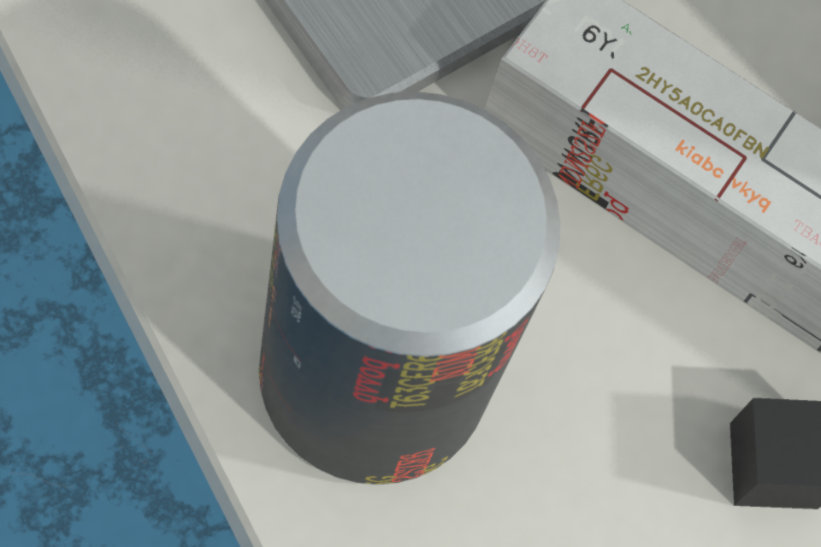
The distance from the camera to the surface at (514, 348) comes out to 473 millimeters.
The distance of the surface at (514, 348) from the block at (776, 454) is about 101 millimeters.
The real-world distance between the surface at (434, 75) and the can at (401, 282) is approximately 161 millimeters.
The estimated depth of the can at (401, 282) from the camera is 433 millimeters.
